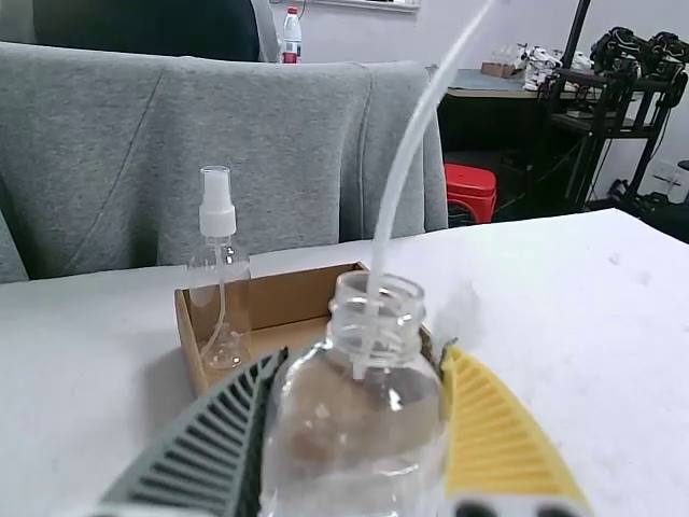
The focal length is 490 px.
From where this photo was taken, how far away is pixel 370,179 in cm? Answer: Pixel 370,179 sits about 55.8 centimeters away.
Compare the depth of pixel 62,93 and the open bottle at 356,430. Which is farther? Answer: Pixel 62,93 lies farther out.
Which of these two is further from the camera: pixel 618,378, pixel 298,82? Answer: My answer is pixel 298,82.
